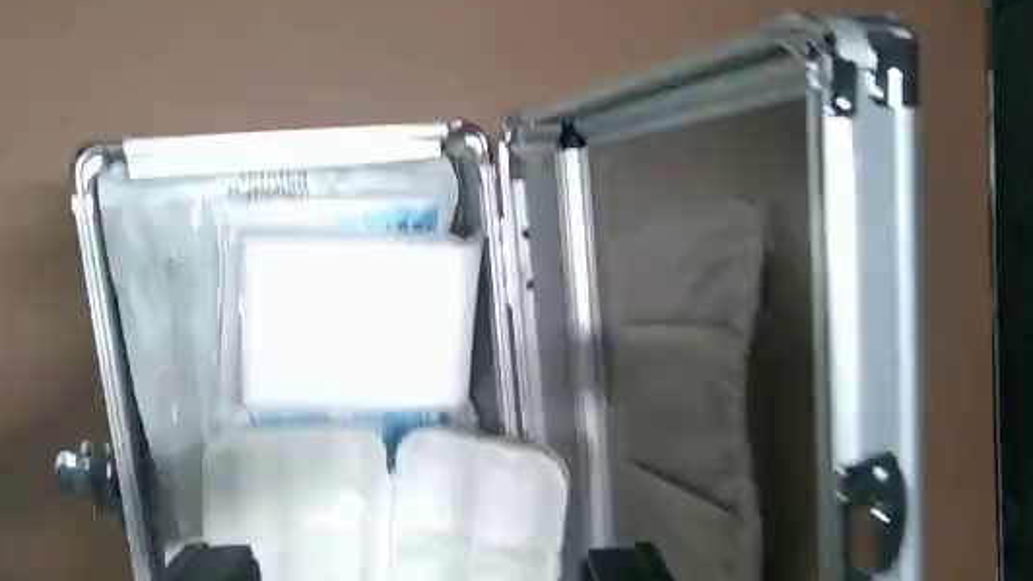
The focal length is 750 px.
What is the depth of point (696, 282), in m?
0.257
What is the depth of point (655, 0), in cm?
47.2
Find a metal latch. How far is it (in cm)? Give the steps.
Pixel: (872, 492)
Endpoints: (870, 458), (876, 576)
Size in the image = √((876 − 870)² + (576 − 458)²) = 118 px
Physical size ≈ 2.9 cm
Depth = focal length × physical size / size in the image = 750 × 2.9 / 118 = 18.4 cm
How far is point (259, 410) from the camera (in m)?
0.313
